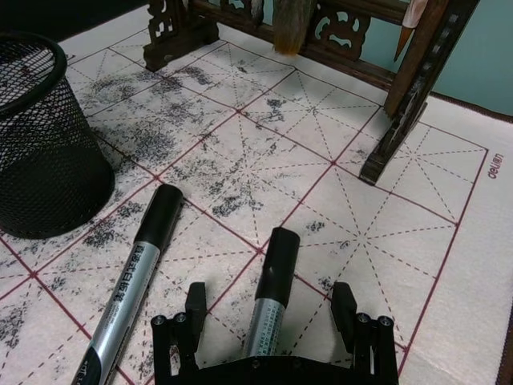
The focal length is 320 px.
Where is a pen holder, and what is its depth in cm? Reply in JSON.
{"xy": [39, 145], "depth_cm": 17.0}
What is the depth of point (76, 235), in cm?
21.4
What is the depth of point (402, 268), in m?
0.204
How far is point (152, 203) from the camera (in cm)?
21.5
